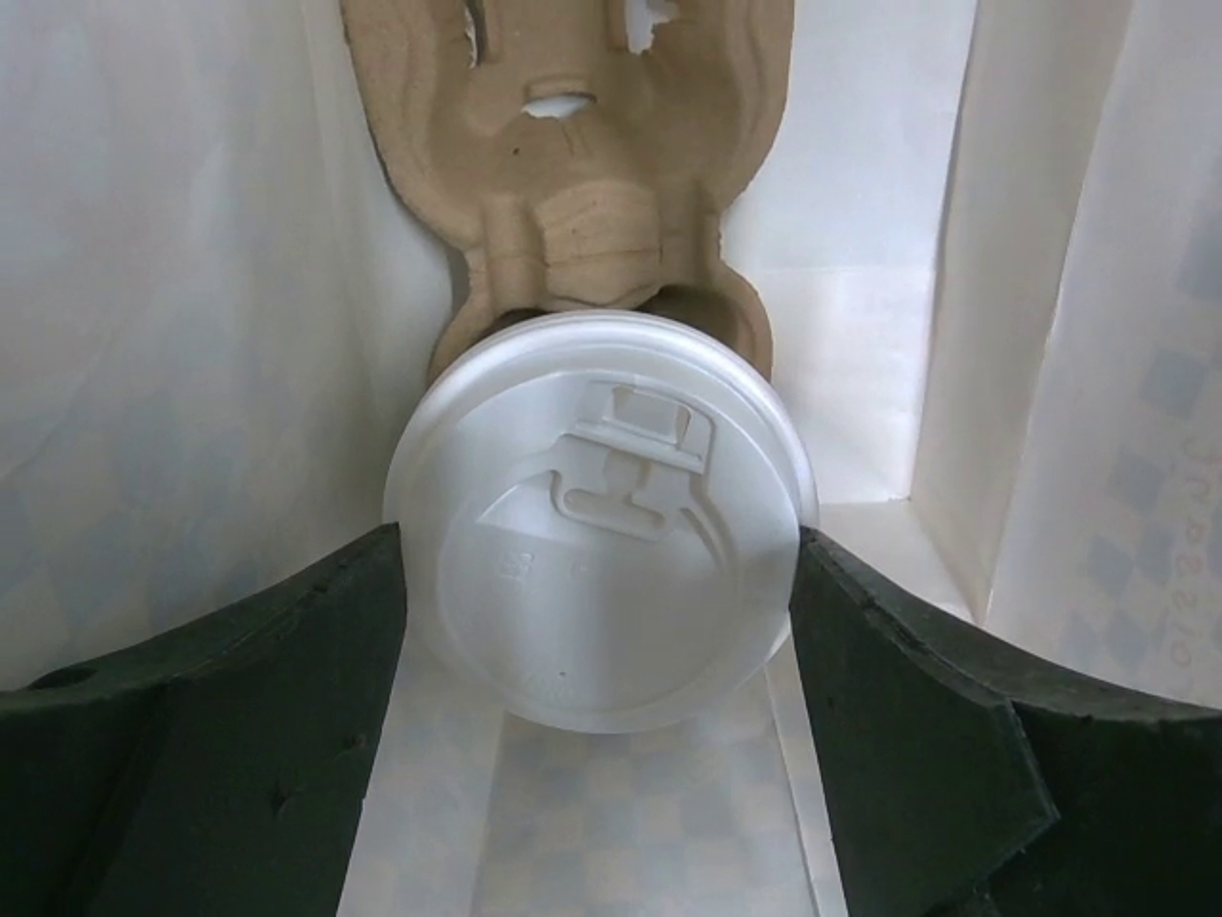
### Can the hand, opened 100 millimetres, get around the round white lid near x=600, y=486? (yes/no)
yes

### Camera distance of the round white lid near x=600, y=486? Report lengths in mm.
about 134 millimetres

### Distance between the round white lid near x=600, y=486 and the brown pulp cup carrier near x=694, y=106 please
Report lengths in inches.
about 4.1 inches

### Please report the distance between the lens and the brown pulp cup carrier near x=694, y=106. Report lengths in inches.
about 7.2 inches

